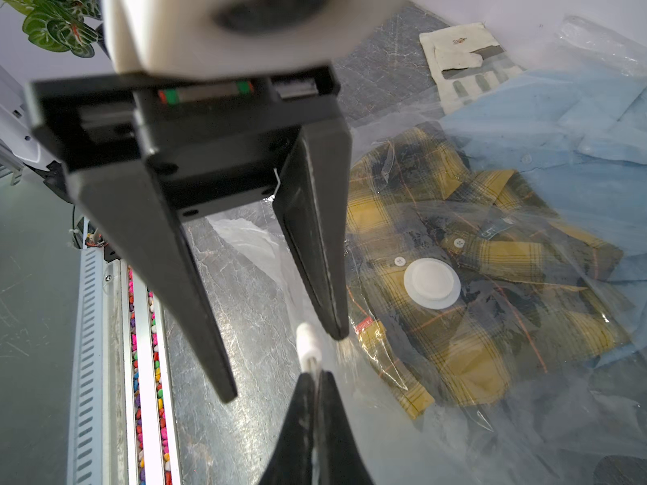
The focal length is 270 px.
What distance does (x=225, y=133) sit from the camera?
81 millimetres

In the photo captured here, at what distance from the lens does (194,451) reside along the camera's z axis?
0.30m

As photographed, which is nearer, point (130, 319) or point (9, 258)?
point (130, 319)

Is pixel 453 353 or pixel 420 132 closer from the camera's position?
pixel 453 353

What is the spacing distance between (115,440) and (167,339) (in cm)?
11.4

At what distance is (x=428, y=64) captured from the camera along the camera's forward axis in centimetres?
53.4

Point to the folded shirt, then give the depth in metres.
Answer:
(466,235), 0.338 metres

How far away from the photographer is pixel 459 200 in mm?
369

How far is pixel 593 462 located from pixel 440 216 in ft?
0.81

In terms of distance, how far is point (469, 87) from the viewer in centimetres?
47.8

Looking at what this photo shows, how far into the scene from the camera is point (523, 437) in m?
0.25

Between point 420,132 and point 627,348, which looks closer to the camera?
point 627,348

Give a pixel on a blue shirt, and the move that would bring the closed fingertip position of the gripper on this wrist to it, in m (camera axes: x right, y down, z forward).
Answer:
(593, 147), offset (0.314, -0.153, 0.238)

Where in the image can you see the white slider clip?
[307,342]

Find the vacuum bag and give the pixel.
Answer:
[424, 441]

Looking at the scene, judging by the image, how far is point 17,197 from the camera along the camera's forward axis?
0.57 metres

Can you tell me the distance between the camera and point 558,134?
14.04 inches

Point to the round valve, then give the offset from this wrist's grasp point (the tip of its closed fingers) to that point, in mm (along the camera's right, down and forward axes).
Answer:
(431, 283), offset (122, -7, 221)

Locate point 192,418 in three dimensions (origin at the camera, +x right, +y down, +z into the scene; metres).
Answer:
(-0.154, 0.192, 0.312)

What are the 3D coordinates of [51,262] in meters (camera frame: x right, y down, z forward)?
(-0.488, 0.035, 0.460)

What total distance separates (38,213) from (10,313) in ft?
0.69

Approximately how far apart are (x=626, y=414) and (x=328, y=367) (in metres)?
0.26
